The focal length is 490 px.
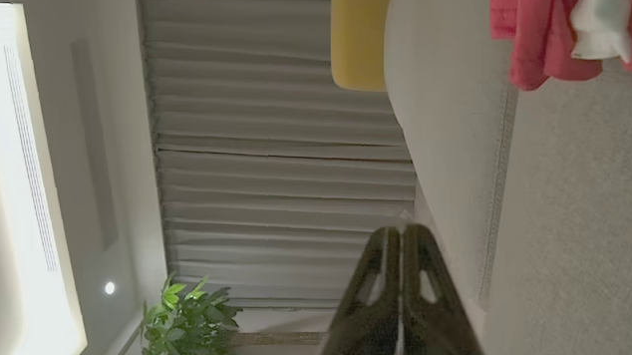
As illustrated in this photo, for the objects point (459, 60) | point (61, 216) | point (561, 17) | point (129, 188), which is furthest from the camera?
point (129, 188)

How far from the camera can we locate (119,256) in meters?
4.137

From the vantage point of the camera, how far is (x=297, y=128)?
382.3 cm

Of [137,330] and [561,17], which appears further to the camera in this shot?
[137,330]

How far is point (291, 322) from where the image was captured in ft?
13.434

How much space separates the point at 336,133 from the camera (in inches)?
149.78

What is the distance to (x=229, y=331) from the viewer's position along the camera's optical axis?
362.3 centimetres

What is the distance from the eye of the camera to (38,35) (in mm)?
3170

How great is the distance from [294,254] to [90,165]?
5.298ft

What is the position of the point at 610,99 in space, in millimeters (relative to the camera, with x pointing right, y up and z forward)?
(136, 37, 212)

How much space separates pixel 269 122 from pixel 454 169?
3.224m

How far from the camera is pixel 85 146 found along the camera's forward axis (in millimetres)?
3693

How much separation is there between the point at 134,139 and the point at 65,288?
1165 mm

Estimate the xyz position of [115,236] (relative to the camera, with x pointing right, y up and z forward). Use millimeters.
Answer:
(-1537, -468, 4093)

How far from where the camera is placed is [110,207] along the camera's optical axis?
4016 mm

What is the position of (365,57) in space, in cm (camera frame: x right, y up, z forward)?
(28.2, 67.5, 280.4)

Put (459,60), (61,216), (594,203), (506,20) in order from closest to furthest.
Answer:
(594,203), (506,20), (459,60), (61,216)

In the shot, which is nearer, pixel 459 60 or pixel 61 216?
pixel 459 60

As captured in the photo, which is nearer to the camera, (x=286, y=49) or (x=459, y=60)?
(x=459, y=60)

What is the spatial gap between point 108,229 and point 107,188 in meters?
0.310

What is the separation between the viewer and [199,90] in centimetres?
382.9

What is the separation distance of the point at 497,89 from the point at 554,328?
1.171 feet

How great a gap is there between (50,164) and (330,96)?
1.847 meters
